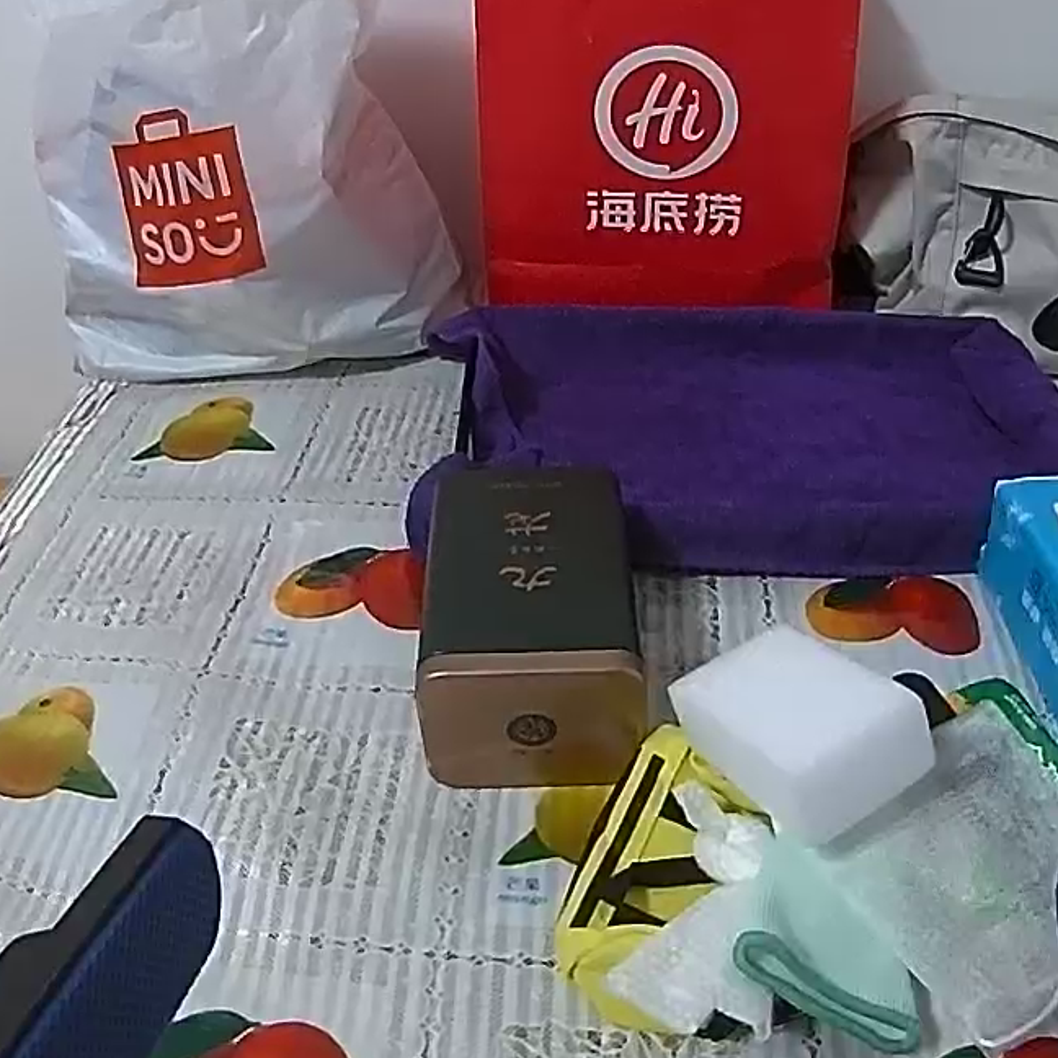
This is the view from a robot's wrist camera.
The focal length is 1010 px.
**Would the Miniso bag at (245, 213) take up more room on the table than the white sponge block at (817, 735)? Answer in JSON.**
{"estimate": "yes"}

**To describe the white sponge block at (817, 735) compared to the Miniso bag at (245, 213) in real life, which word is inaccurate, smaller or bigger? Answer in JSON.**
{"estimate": "bigger"}

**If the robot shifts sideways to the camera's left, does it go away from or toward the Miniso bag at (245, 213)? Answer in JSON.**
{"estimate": "toward"}

